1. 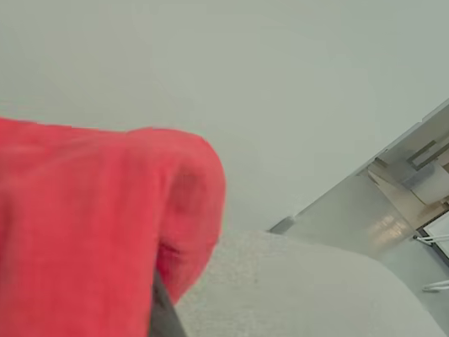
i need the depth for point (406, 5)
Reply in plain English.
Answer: In this image, the depth of point (406, 5) is roughly 0.75 metres.
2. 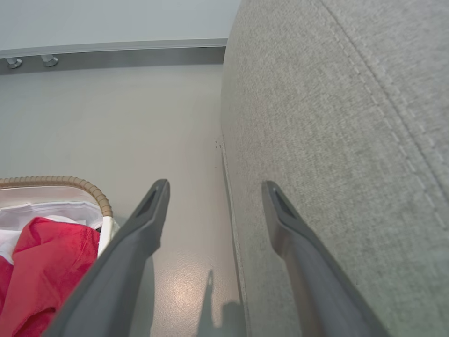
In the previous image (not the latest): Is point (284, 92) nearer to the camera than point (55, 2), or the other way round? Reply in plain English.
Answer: In the depth comparison of point (55, 2) and point (284, 92), the closer one is point (55, 2).
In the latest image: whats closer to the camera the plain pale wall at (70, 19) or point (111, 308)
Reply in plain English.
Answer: Checking the plain pale wall at (70, 19) against point (111, 308), the one with less depth is point (111, 308).
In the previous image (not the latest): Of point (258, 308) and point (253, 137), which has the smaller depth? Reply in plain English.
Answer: Between point (258, 308) and point (253, 137), the one more in the foreground is point (258, 308).
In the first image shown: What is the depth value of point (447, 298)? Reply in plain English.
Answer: Looking through the camera, point (447, 298) is about 3.04 metres away.
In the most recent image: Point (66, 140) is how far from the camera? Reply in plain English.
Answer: The scene depth at point (66, 140) is 0.49 metres.
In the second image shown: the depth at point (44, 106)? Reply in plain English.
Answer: The distance from the camera to point (44, 106) is 0.54 metres.
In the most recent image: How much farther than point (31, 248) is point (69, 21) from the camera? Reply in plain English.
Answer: Compared with point (31, 248), point (69, 21) is farther from the lens by 0.27 metres.
